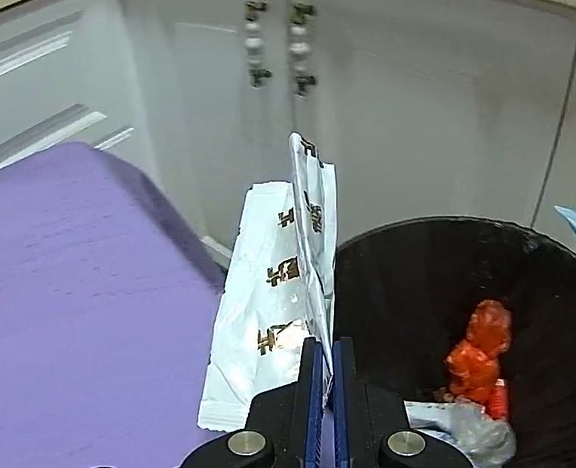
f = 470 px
front-most of the surface at (396, 73), the surface at (59, 393) ... The surface at (59, 393).
sensor-to-surface at (181, 358) distance ... 208 mm.
depth to the surface at (301, 380) ... 103 mm.
the surface at (390, 276) distance from lens ... 385 mm.
distance camera to the surface at (114, 231) ... 286 mm.
depth at the surface at (429, 81) ... 459 mm.
